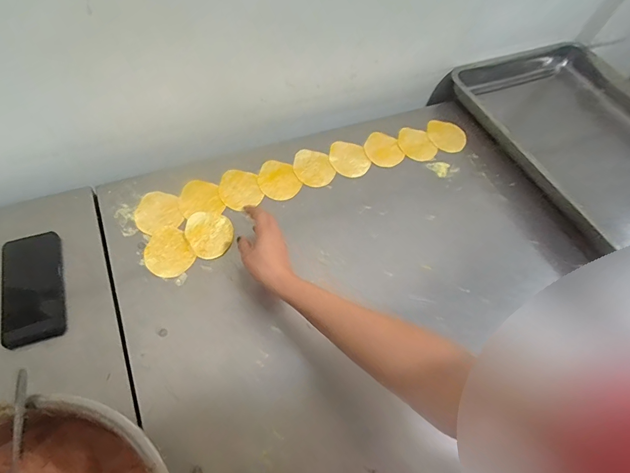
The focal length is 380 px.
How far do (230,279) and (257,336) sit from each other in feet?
0.317

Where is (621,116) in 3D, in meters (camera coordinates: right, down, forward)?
(0.664, -0.261, 0.888)

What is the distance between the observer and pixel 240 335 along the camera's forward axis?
0.534 metres

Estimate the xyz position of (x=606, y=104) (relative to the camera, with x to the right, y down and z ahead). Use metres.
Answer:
(0.640, -0.292, 0.897)

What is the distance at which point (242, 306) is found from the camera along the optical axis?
1.831ft

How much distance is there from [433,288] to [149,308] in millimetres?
430

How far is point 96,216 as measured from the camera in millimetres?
590

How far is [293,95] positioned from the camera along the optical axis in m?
0.715

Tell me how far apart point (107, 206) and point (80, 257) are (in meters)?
0.098

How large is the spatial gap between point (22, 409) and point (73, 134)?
0.413 meters

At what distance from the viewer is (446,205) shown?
2.298ft

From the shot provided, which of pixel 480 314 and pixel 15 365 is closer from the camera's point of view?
pixel 15 365

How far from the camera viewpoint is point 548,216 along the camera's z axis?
0.704 metres

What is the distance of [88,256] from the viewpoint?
0.552m

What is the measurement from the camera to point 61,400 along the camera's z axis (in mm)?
356

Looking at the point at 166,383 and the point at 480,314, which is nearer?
the point at 166,383

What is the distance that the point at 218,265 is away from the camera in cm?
57.9

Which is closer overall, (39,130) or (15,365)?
(15,365)

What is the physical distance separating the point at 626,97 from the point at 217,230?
0.880 metres

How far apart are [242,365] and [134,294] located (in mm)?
187

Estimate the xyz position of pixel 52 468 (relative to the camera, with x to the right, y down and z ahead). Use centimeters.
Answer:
(-25.5, 22.5, 35.1)
